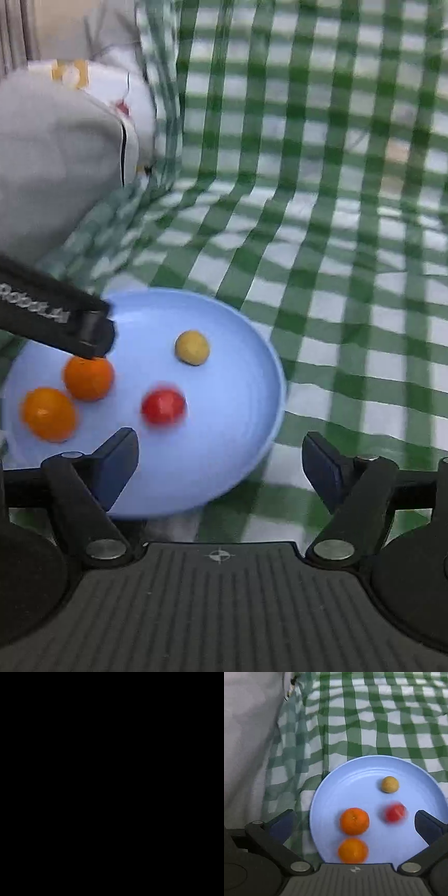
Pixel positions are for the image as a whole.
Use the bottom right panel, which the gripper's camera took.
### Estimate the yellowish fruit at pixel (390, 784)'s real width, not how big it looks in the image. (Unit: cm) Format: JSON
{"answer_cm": 2.6}

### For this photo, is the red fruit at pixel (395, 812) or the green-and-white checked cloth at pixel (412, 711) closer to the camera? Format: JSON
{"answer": "red fruit"}

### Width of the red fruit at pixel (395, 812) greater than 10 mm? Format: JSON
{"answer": true}

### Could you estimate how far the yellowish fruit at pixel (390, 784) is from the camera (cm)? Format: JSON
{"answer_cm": 27.0}

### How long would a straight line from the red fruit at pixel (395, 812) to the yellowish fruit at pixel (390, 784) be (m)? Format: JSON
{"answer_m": 0.043}

